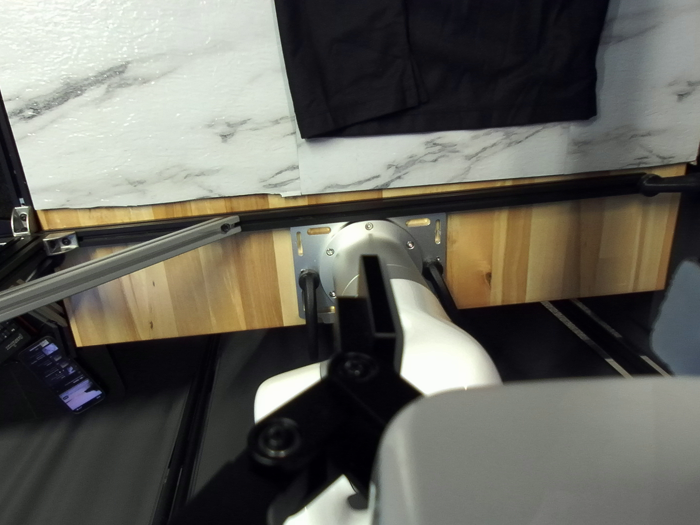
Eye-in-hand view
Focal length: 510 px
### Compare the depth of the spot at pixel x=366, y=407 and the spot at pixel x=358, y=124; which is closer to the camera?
the spot at pixel x=366, y=407

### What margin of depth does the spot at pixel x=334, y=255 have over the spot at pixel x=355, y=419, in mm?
about 517 millimeters

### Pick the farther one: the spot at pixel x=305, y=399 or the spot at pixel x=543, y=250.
the spot at pixel x=543, y=250

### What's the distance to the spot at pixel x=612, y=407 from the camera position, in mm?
about 78 millimeters

